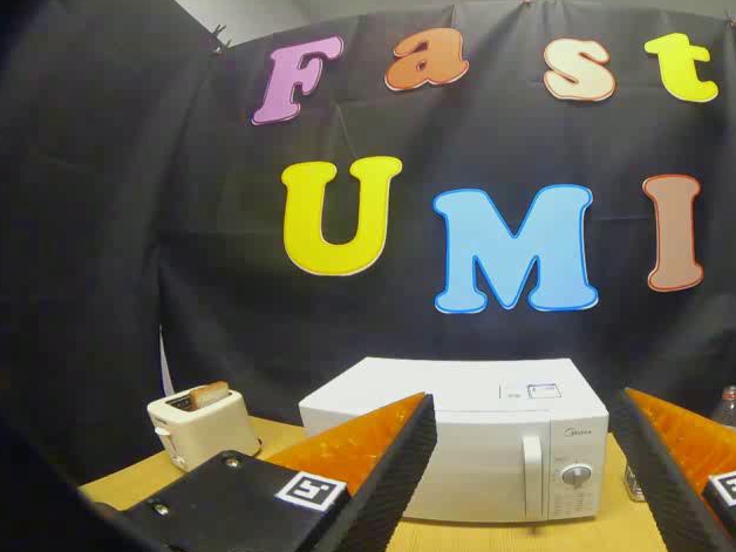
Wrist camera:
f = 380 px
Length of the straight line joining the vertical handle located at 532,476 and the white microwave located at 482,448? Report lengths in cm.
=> 7.5
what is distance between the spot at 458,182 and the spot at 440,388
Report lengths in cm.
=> 50.9
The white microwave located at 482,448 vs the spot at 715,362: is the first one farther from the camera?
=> no
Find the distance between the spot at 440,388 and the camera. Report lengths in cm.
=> 52.0
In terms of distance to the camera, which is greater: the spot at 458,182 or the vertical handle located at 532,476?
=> spot at 458,182
